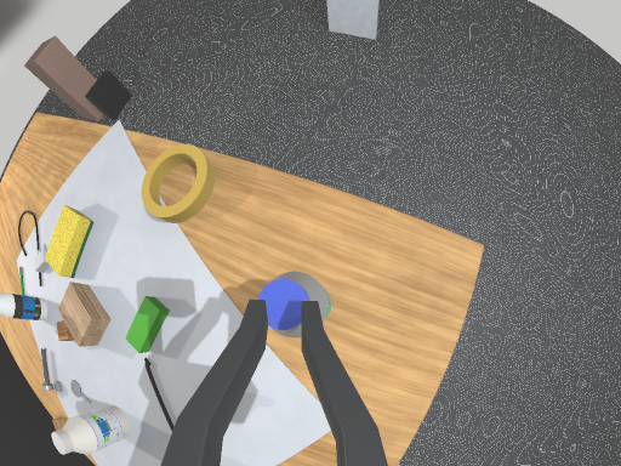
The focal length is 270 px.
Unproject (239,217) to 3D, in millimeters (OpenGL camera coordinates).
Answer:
(-84, 18, -315)

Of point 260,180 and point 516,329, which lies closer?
point 260,180

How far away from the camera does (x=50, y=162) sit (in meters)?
0.413

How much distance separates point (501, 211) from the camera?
1.197 m

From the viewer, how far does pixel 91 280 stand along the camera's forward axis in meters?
0.317

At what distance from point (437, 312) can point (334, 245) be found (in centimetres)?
13.6

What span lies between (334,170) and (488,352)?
1.206 meters

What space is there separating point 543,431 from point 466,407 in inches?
26.26

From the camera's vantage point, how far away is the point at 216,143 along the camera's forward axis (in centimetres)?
148.0

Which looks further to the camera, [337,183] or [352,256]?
[337,183]

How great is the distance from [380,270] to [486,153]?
4.817ft

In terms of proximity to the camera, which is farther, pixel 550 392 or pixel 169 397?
pixel 550 392

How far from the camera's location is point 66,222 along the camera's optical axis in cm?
31.1

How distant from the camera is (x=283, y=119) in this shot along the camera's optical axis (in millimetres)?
1472

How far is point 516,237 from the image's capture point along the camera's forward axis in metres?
1.152

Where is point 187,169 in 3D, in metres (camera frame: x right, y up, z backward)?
(-0.171, 0.089, -0.343)

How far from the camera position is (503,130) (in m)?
1.318
